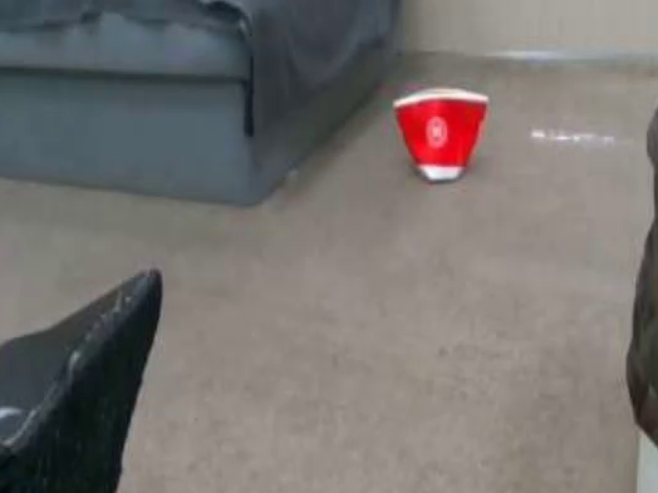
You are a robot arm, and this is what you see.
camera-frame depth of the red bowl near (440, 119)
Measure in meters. 1.001 m
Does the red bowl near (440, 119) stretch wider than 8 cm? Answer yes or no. yes
